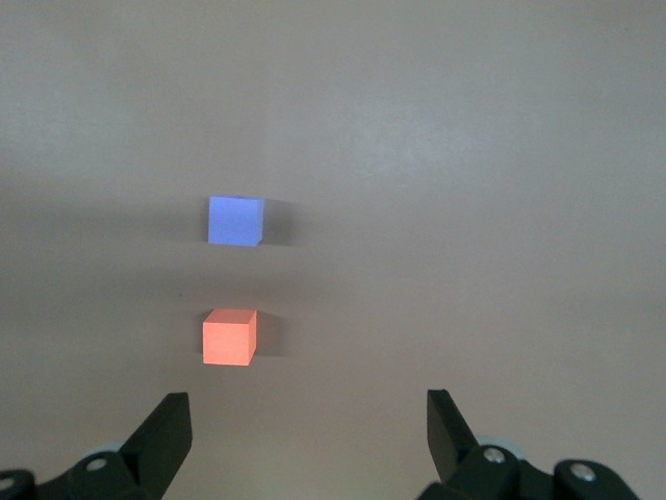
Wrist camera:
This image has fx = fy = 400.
Give the depth of the spot at (x=552, y=74) relative to the camera.
A: 53 cm B: 92 cm
Answer: A
Estimate how far from the lens the orange block @ (x=229, y=336) is.
A: 27 cm B: 54 cm
Answer: B
Report the depth value at the spot at (x=97, y=94).
A: 104 cm B: 54 cm
Answer: B
How far is the purple block @ (x=234, y=220) from the orange block @ (x=229, y=336)?
A: 16 cm B: 29 cm C: 9 cm
Answer: A
distance from the spot at (x=97, y=94) to the spot at (x=464, y=94)?
A: 98 cm B: 49 cm
Answer: B
Work out how far the spot at (x=494, y=113) is from the camera's viewpoint.
A: 25 cm B: 54 cm
Answer: B
Depth of the spot at (x=505, y=184) from the viewer?
A: 31 cm B: 10 cm C: 56 cm D: 17 cm
Answer: C
